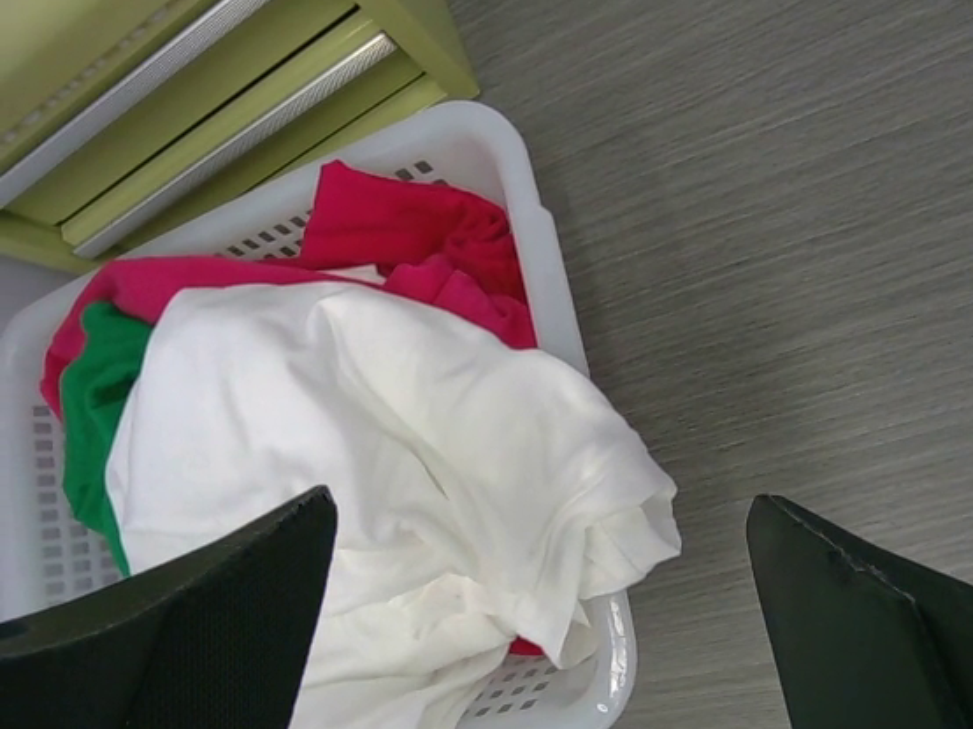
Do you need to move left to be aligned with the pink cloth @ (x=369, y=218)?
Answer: Yes.
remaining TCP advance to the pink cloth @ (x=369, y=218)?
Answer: 19 centimeters.
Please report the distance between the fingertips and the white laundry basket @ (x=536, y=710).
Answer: 14 centimeters.
